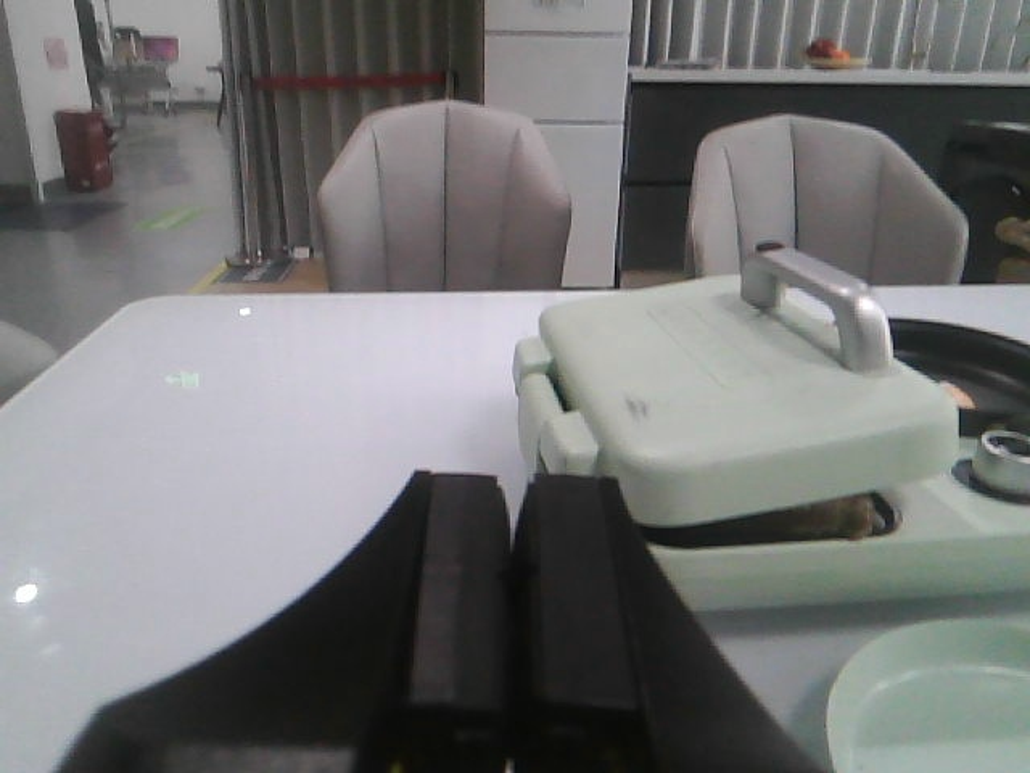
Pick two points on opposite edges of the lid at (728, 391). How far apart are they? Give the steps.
Physical size ≈ 17.9 cm
Edge pixels: (541, 437), (890, 353)
Size in pixels = √((890 - 541)² + (437 - 353)²) = 359 px
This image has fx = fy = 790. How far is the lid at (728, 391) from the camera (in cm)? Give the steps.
Distance = focal length · physical size / size in pixels = 790 · 17.9 / 359 = 39.4 cm
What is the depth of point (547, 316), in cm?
54.9
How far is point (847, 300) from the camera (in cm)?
39.9
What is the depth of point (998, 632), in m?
0.367
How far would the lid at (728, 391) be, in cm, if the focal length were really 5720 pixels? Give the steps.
Distance = focal length · physical size / size in pixels = 5720 · 17.9 / 359 = 285.2 cm
